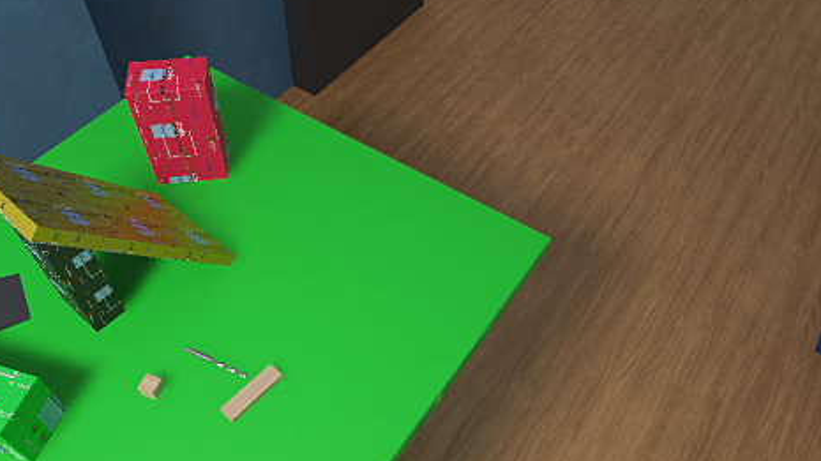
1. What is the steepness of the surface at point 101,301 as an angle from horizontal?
90°
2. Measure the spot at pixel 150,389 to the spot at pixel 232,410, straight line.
8.4 centimeters
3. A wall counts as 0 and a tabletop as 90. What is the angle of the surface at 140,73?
90°
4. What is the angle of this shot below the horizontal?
50°
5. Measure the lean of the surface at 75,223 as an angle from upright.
40°
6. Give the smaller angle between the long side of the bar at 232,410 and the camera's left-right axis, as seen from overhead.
50°
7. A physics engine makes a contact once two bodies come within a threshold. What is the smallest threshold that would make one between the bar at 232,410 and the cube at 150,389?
6.7 centimeters
